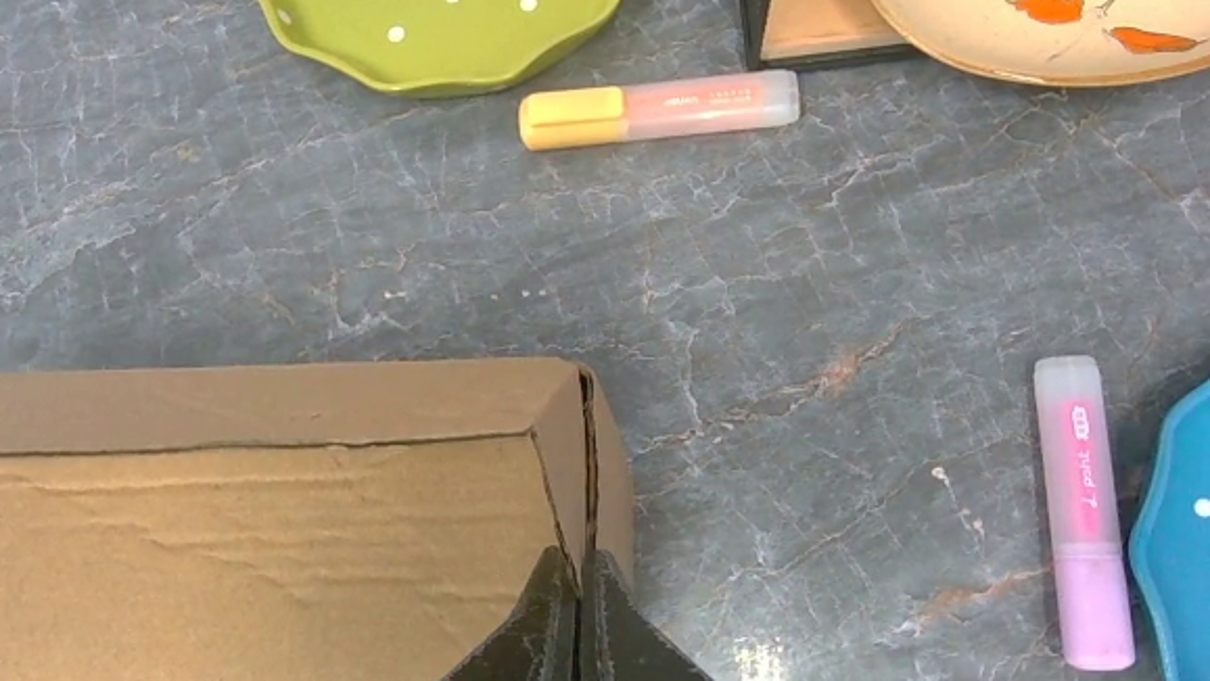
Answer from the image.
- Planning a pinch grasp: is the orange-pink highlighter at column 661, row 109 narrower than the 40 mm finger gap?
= Yes.
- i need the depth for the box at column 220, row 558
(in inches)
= 5.9
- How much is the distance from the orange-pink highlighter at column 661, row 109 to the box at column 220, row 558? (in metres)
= 0.270
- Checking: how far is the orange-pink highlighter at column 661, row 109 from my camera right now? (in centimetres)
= 34.1
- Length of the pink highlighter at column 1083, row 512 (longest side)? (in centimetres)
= 11.9
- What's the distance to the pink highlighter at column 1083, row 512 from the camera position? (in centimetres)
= 30.1
